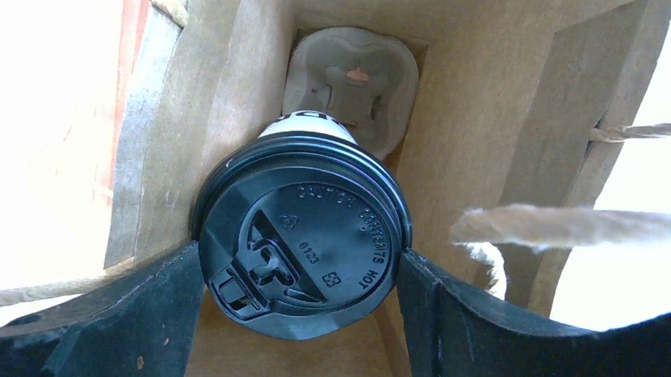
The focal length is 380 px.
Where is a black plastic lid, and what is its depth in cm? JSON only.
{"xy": [301, 224], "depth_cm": 13.4}
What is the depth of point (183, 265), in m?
0.122
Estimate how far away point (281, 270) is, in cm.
14.0
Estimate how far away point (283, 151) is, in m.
0.130
